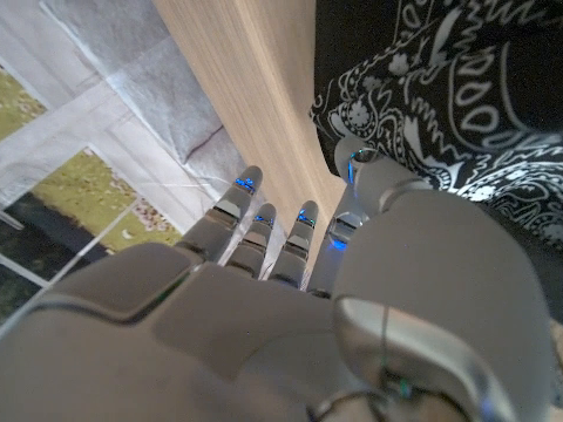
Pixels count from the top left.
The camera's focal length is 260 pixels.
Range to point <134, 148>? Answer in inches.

It's 13.6 inches away.

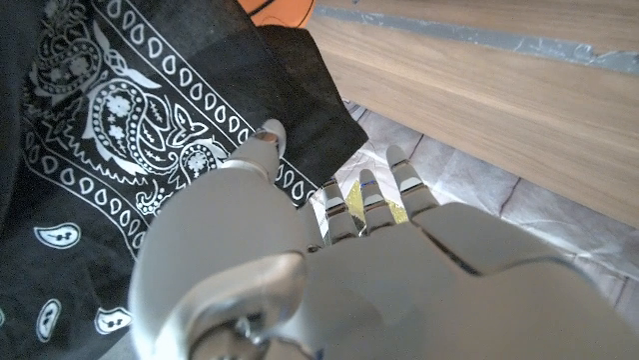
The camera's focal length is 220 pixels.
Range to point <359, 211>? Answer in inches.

It's 20.3 inches away.

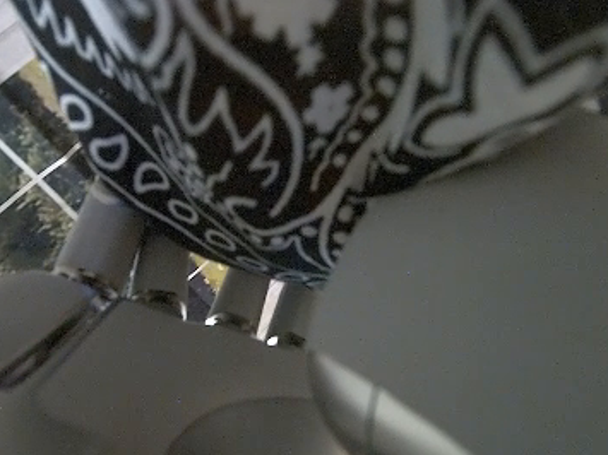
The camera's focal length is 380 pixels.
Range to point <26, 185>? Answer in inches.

It's 14.0 inches away.

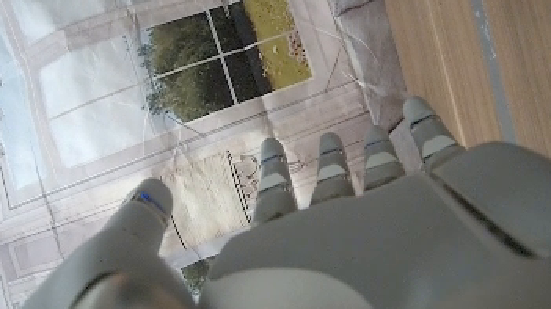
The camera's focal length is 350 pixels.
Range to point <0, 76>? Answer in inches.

It's 22.5 inches away.

